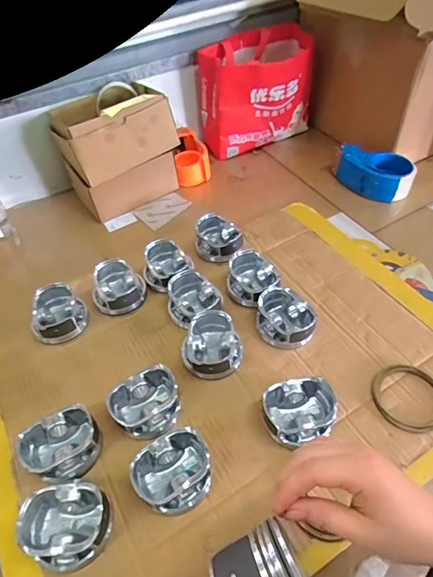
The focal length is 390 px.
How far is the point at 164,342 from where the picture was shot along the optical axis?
1.926 ft

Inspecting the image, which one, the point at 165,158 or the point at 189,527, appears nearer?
the point at 189,527

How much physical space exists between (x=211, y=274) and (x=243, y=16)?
528 mm

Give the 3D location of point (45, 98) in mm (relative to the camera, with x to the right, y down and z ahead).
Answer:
(-317, -354, 732)

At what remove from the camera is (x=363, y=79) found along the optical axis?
794 mm

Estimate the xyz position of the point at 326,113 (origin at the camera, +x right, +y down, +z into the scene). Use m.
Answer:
(0.257, -0.409, 0.922)

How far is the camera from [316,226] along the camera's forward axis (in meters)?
0.739

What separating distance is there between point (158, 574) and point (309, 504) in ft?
0.772

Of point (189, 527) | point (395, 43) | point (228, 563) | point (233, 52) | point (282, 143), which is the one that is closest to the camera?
point (228, 563)

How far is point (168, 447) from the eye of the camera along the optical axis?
454 millimetres

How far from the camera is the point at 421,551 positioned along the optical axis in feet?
0.813

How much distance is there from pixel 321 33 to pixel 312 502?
0.881 m

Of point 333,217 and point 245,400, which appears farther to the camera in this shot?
point 333,217

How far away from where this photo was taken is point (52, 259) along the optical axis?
90.6 cm

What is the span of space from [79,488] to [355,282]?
1.594 ft

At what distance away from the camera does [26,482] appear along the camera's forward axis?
0.476 meters

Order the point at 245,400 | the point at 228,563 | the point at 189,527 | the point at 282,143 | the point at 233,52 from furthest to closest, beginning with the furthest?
the point at 282,143 → the point at 233,52 → the point at 245,400 → the point at 189,527 → the point at 228,563

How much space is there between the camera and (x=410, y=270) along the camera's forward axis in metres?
0.653

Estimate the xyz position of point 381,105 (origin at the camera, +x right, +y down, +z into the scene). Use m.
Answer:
(0.327, -0.363, 0.780)

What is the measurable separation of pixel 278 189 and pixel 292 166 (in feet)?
0.221

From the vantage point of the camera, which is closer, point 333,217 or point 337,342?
point 337,342

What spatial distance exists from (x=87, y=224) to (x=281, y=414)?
65.0 cm

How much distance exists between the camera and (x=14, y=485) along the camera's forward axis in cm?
47.4
